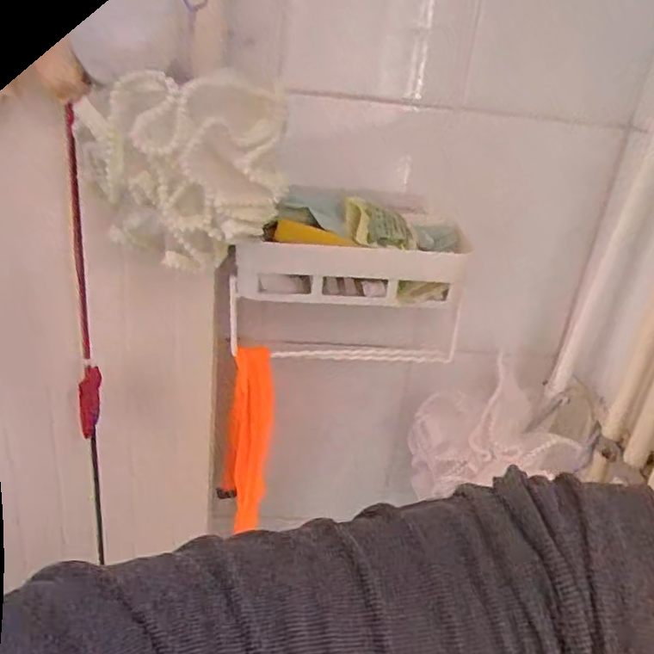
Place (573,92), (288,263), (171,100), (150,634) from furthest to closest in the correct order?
(573,92), (288,263), (171,100), (150,634)

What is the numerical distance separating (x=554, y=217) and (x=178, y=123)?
49.2cm

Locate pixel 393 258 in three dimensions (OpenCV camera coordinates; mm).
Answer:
(69, -70, 605)

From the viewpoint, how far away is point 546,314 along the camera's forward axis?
2.633 ft

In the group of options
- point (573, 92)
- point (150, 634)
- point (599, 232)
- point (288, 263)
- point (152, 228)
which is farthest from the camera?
point (573, 92)

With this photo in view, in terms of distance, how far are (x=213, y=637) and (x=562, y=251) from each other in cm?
68.1

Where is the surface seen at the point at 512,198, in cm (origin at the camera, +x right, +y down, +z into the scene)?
(22.6, -15.7, 71.7)

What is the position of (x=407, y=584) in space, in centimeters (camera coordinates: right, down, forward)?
(3.0, 9.5, 21.8)

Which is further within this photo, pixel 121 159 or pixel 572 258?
pixel 572 258

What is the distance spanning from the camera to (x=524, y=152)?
0.674 meters

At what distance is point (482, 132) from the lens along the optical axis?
669 millimetres

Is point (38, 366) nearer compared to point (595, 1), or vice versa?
point (38, 366)

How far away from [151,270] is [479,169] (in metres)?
0.396

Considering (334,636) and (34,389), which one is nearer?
(334,636)

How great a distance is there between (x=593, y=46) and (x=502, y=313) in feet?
1.516

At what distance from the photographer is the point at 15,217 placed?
1.739 feet

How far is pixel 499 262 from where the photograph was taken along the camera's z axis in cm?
78.0

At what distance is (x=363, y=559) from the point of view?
224mm

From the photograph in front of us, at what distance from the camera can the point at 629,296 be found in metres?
0.672

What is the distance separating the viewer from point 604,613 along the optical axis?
0.209 m

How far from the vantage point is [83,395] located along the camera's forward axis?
62.9 centimetres

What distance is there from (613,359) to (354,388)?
35.6cm

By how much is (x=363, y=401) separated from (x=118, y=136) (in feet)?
1.840
